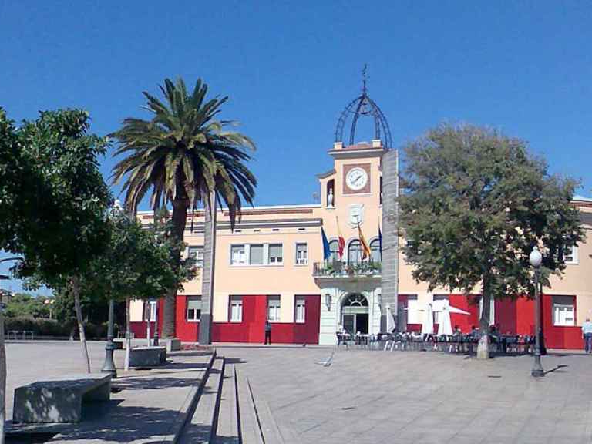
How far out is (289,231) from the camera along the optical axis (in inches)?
2117

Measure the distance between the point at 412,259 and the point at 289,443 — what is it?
73.9ft

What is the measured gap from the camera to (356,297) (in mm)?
51616

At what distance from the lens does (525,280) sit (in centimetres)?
3208

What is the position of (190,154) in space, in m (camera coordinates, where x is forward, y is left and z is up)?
(33.00, 4.46, 2.86)

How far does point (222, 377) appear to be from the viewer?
21.3 m

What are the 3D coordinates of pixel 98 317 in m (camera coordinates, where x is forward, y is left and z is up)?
(58.82, 14.90, -7.18)

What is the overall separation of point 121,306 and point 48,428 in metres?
48.8

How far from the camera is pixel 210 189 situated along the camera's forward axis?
32.7 m

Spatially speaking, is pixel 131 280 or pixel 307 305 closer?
pixel 131 280

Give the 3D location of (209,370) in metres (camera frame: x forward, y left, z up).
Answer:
(22.80, 2.54, -4.36)

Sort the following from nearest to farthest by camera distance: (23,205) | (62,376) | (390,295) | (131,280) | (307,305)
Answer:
(23,205), (62,376), (131,280), (390,295), (307,305)

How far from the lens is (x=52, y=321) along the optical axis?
5988 centimetres

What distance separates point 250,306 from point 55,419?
43013 mm

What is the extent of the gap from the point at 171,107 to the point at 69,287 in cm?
1385

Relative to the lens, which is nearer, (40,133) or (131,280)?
(40,133)

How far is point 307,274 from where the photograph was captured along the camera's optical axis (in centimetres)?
5303

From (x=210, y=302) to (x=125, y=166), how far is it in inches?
548

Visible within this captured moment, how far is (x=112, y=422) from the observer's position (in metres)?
11.4

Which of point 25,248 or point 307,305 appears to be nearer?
point 25,248

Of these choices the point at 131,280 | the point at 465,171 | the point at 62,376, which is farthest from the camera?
the point at 465,171

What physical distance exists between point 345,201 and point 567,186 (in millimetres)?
21088

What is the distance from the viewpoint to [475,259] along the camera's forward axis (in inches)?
1222
